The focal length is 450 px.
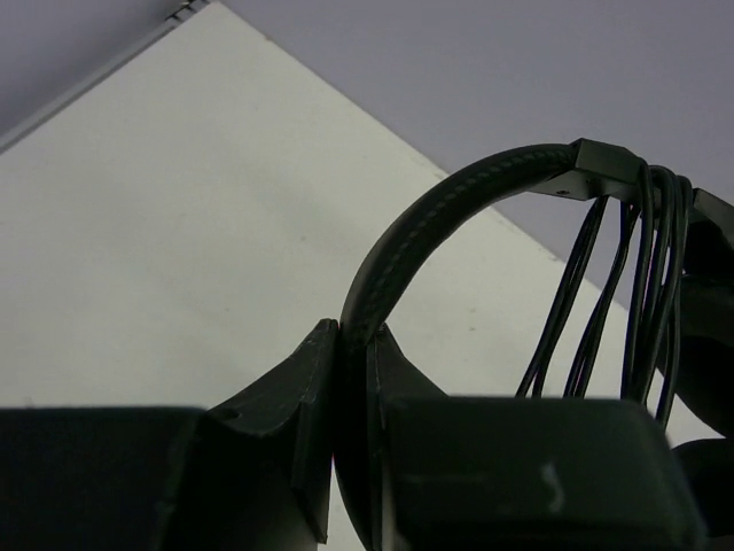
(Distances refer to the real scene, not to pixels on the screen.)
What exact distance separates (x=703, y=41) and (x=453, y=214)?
0.484 meters

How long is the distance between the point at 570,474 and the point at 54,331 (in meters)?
0.509

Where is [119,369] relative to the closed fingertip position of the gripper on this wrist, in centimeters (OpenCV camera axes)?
(-24.1, 7.0, 28.8)

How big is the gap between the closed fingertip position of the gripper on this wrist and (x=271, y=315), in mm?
382

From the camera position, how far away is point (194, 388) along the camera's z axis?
1.499 ft

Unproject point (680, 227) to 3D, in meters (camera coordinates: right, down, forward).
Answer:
(0.101, -0.017, 0.144)

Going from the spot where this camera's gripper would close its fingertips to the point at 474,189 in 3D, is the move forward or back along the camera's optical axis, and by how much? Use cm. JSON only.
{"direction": "back", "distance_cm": 1.9}

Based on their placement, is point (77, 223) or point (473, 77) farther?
point (473, 77)

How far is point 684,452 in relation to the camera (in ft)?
0.532

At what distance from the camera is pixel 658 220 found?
5.84 inches

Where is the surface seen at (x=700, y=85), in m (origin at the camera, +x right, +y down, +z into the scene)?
(0.346, -0.205, 0.464)

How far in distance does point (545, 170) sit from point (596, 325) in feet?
0.221

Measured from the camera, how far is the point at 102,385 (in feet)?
1.400

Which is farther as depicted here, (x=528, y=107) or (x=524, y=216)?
(x=524, y=216)

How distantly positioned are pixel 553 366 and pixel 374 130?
436 millimetres

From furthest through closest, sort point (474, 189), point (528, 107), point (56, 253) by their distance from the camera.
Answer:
point (528, 107) > point (56, 253) > point (474, 189)

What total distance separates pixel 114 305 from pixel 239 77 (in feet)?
1.152

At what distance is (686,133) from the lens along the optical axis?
50.6 centimetres

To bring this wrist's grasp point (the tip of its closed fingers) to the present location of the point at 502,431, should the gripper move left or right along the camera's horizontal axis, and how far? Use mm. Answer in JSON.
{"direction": "right", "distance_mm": 16}

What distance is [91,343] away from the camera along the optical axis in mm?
435

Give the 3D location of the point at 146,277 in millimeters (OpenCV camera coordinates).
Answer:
(-239, -5, 476)

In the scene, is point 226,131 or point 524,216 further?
point 524,216

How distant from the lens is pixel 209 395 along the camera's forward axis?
1.511ft

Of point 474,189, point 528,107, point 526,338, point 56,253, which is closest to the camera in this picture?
point 474,189

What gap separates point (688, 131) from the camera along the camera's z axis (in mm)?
503

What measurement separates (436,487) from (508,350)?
0.631 metres

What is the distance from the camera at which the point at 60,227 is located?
46.0cm
